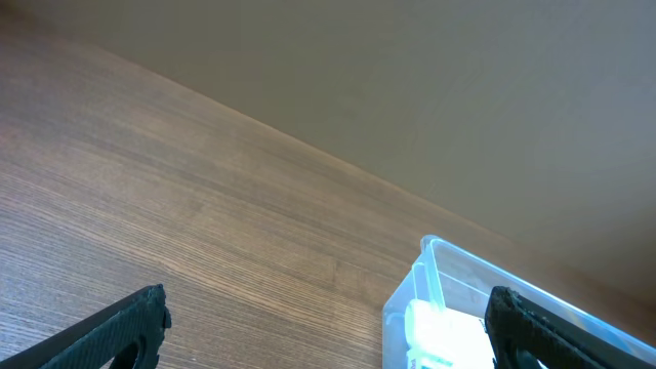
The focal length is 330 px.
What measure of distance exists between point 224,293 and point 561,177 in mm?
635

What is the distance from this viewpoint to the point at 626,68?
0.52 m

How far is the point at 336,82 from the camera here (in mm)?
561

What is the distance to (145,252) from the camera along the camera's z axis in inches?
11.07

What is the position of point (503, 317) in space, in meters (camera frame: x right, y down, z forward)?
(0.045, 0.034, 0.086)

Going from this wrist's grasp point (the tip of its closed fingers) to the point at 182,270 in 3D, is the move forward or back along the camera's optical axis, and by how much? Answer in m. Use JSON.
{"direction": "forward", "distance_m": 0.189}

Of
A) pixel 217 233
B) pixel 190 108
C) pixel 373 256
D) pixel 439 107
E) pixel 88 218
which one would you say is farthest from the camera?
pixel 439 107

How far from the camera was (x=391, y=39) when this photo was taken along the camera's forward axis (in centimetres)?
52.1

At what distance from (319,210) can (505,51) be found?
0.39m

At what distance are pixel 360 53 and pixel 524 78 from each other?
0.27 meters

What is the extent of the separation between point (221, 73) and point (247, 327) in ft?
1.45

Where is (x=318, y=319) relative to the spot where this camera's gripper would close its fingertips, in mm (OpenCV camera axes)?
(-9, 91, 214)

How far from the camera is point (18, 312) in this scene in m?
0.21

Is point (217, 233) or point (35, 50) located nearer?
point (217, 233)

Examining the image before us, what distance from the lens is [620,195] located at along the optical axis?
63.3 centimetres

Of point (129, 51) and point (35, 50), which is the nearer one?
point (35, 50)

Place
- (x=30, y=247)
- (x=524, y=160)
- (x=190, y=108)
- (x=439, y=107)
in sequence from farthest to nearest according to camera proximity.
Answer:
1. (x=524, y=160)
2. (x=439, y=107)
3. (x=190, y=108)
4. (x=30, y=247)

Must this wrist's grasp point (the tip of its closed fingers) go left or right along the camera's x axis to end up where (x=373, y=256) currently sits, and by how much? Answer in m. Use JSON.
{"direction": "right", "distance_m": 0.058}

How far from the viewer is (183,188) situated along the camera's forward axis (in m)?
0.37

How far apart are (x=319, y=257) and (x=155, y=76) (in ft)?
1.40

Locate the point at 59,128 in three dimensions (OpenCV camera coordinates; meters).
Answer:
(-0.289, -0.061, 0.353)

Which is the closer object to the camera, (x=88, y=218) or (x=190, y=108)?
(x=88, y=218)

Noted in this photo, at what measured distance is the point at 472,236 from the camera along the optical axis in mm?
629

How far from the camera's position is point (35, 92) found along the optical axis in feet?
1.25

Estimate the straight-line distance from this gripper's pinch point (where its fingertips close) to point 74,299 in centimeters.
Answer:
22.2

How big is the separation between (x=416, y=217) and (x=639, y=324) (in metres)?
0.52

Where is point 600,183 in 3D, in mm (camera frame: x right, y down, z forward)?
(513, -3, 624)
